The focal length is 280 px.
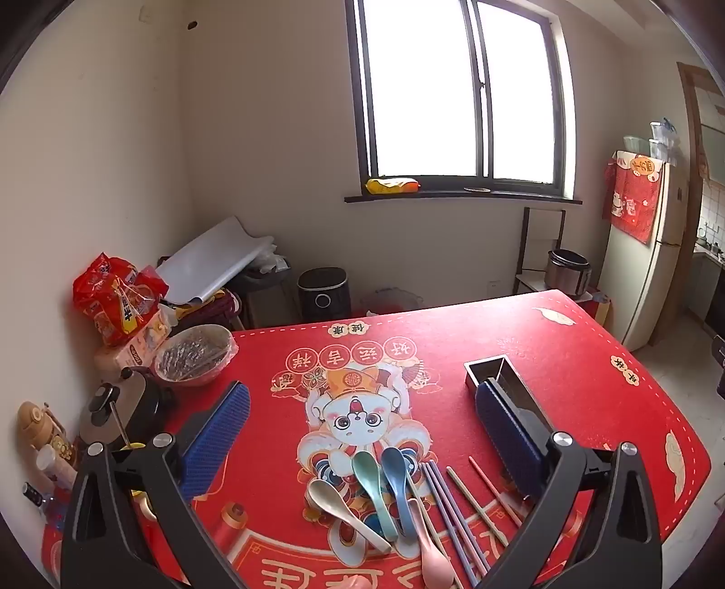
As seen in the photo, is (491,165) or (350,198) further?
(491,165)

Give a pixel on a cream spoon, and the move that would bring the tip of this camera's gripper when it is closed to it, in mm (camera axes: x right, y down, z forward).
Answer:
(338, 510), offset (-30, 251, 173)

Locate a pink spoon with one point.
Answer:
[431,553]

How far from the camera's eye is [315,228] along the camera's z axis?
4.277 ft

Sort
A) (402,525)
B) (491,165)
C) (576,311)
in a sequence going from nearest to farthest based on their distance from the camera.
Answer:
(402,525) < (576,311) < (491,165)

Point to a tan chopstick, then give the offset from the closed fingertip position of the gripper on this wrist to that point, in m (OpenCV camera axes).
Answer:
[476, 505], offset (0.162, 0.249, 0.156)

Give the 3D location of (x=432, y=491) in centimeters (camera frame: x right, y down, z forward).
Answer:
(10.3, 27.1, 32.3)

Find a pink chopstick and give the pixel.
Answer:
(494, 490)

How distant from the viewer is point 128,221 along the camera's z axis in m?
0.70

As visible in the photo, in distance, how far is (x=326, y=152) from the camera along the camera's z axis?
1.15 meters

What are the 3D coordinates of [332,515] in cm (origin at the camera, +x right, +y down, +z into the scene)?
(-3.8, 29.6, 30.3)

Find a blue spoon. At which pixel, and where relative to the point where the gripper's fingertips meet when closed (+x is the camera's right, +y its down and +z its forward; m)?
[399,480], offset (0.056, 0.219, 0.204)

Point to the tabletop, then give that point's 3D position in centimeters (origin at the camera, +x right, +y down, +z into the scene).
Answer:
[567, 363], at (46.9, 13.9, 49.4)

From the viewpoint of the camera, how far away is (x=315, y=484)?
33.1 centimetres

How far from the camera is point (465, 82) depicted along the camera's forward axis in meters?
1.10

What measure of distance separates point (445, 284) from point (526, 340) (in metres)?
0.97

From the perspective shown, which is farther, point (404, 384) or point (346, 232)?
point (346, 232)

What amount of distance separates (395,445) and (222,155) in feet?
4.38

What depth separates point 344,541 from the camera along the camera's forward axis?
266mm

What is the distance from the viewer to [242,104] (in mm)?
961

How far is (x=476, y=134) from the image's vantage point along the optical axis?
1254 millimetres

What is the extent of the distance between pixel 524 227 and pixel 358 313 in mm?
1099

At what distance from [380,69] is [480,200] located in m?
0.87
